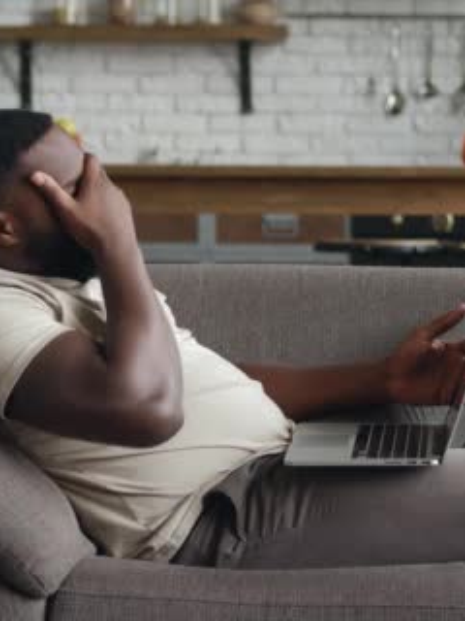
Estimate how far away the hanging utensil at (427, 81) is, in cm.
626.2
